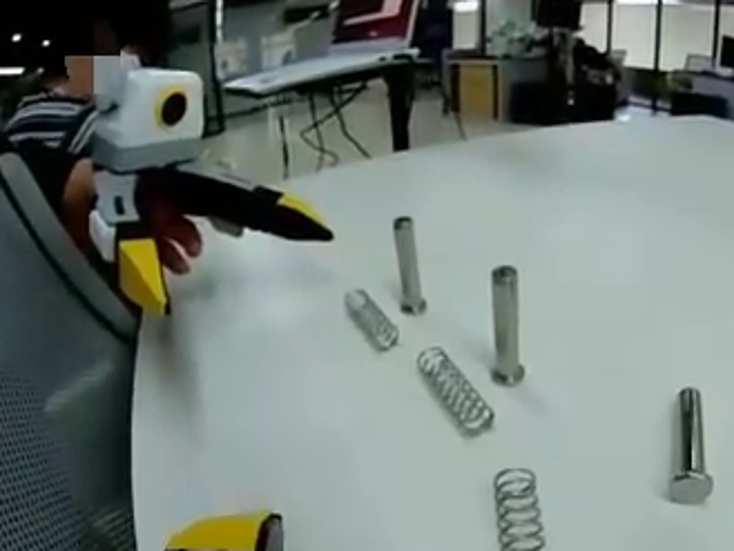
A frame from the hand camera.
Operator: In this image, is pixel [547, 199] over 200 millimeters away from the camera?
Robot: Yes
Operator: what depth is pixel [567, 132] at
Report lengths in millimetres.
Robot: 729 millimeters
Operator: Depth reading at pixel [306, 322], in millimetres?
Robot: 307 millimeters
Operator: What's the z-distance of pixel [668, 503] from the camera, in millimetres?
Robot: 132 millimeters
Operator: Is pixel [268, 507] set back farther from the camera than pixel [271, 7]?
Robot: No
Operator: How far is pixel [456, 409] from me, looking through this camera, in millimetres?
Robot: 204 millimeters
